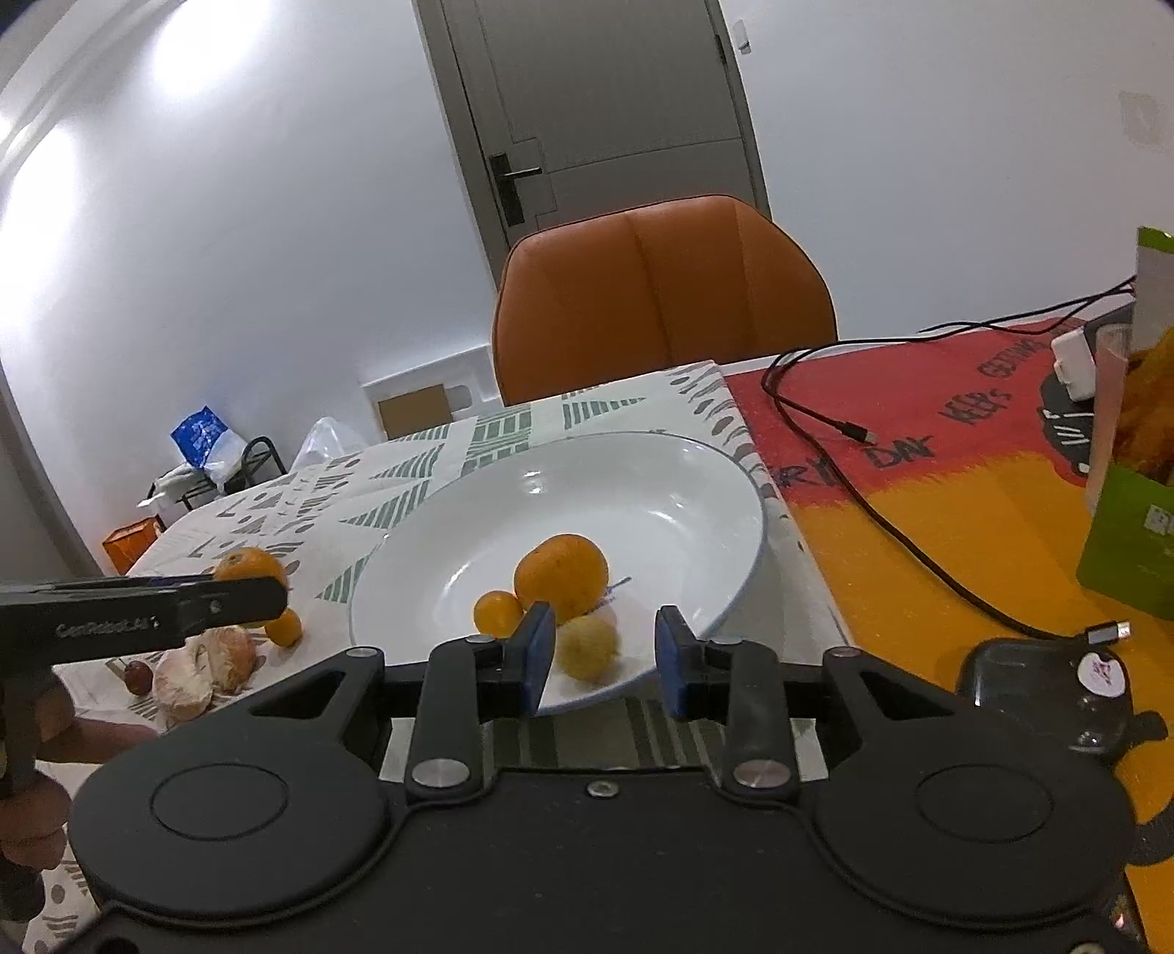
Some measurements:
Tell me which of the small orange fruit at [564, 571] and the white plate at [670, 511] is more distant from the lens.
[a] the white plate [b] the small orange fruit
a
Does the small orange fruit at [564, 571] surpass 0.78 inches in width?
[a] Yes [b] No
a
